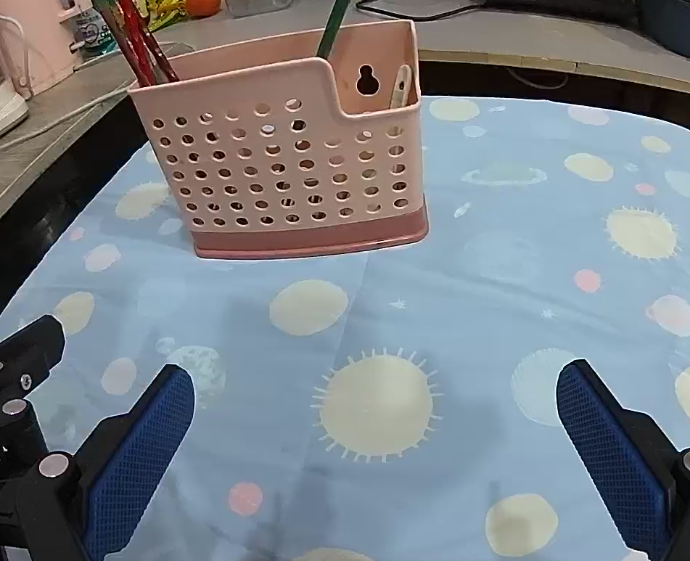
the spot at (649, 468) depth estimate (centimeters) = 6.3
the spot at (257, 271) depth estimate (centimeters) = 32.4
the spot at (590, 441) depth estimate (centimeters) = 8.7
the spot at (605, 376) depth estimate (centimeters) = 22.2
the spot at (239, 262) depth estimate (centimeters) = 33.5
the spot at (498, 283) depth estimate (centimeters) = 28.0
